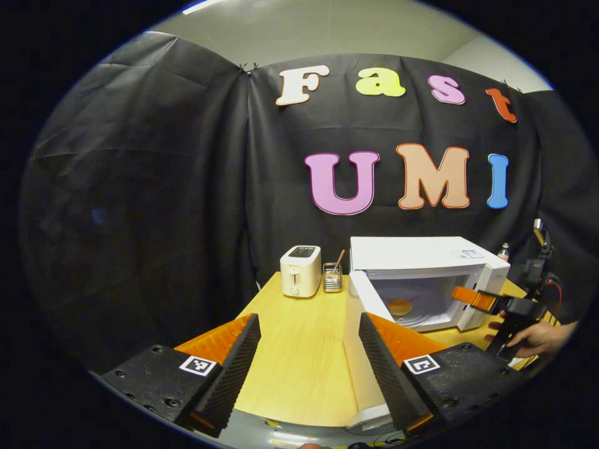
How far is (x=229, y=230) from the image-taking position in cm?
82.9

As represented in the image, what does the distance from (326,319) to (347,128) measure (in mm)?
824

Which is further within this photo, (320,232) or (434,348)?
(320,232)

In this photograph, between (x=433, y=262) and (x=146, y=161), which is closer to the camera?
(x=433, y=262)

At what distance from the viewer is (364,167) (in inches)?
29.61

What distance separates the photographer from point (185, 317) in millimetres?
560

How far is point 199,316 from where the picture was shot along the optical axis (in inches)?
24.44

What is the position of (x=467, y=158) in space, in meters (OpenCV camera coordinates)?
(0.725, -0.335, 0.591)

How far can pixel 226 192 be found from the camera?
0.800 m

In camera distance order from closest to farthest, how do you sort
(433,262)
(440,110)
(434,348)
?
1. (434,348)
2. (433,262)
3. (440,110)

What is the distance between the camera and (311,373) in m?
0.320

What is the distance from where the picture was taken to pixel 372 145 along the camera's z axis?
725 mm

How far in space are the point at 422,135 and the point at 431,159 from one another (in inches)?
4.87

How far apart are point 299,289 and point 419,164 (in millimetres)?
722

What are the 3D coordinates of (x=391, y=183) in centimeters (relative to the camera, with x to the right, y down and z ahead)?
(36.9, -19.0, 73.0)

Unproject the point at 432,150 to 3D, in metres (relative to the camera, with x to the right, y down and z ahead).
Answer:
(0.550, -0.357, 0.645)

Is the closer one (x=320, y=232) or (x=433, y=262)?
(x=433, y=262)

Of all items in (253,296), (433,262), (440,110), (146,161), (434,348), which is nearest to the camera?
(434,348)

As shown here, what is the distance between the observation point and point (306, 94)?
756 millimetres

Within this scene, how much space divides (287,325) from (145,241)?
507 mm

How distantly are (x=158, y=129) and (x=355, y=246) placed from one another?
2.476 feet

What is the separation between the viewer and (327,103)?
2.428 feet

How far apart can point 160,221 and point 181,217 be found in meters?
0.084
